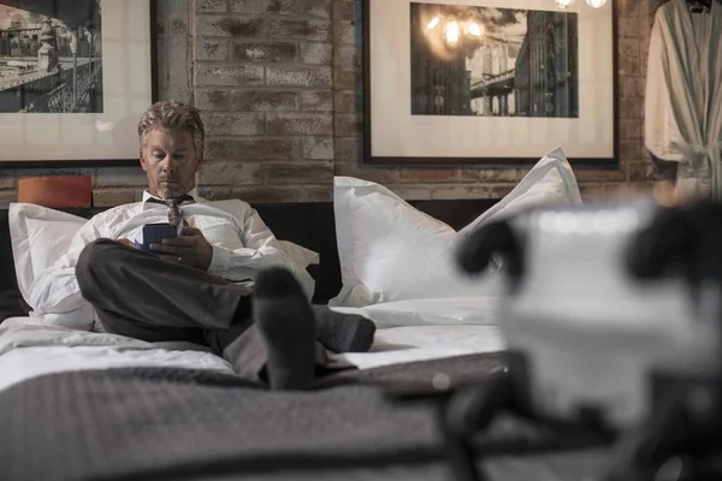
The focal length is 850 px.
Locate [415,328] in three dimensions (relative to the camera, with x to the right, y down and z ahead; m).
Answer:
(0.15, 0.23, 2.26)

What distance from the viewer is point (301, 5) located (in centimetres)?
311

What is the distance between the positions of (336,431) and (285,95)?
85.3 inches

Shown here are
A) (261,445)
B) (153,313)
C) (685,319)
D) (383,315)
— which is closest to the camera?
(685,319)

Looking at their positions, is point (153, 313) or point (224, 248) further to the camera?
point (224, 248)

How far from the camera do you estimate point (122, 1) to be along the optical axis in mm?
3002

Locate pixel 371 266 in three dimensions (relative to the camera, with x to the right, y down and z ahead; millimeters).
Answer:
(33, 82, 2707)

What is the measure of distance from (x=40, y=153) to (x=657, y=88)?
2.46m

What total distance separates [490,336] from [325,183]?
4.12ft

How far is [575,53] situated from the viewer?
360cm

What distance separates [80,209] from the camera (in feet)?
9.23

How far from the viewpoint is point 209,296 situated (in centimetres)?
185

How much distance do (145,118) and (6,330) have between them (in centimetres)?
83

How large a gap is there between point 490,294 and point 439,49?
1.22 m

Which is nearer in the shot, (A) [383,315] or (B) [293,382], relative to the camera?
(B) [293,382]

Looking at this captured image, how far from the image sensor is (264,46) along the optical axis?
121 inches

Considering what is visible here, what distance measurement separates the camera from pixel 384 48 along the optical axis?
330 cm

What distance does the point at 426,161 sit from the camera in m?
3.37

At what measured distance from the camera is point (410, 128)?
11.0ft

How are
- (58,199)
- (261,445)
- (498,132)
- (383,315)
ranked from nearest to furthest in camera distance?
(261,445) < (383,315) < (58,199) < (498,132)

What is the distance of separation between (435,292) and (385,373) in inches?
39.7

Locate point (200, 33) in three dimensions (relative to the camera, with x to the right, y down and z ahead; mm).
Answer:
(-566, -731, 3000)

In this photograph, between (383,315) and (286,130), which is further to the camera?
(286,130)
